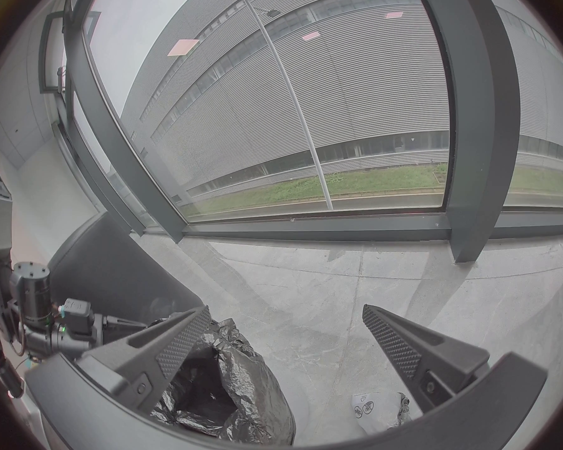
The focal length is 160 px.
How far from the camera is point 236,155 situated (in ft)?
1.85

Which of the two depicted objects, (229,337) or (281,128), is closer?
(229,337)

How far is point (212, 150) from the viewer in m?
0.59

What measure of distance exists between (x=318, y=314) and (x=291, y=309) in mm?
77

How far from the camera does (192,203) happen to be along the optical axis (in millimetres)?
913

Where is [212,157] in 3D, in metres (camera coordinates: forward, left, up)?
(0.612, 0.280, 0.275)

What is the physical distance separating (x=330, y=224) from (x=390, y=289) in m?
0.27

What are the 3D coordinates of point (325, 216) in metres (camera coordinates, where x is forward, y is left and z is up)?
(0.571, -0.157, 0.029)

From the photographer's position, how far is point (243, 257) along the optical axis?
2.161ft

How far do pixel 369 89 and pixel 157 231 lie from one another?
2.00 meters

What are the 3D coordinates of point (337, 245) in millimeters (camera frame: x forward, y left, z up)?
(510, -182, -66)

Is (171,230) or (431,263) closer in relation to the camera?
(431,263)

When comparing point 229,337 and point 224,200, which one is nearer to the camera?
point 229,337

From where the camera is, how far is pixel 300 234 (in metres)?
0.58

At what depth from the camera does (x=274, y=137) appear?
0.47 metres

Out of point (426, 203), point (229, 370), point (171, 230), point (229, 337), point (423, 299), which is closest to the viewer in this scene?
point (229, 370)

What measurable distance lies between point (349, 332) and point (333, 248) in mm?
260

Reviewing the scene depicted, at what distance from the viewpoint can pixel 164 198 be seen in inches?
38.64

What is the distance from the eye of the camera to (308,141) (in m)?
0.43

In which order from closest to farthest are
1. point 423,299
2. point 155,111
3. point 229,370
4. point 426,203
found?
point 229,370 → point 423,299 → point 426,203 → point 155,111

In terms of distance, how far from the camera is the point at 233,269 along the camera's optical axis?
0.62 meters

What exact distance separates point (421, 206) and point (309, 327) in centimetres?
47.3

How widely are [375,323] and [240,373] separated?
0.15 m
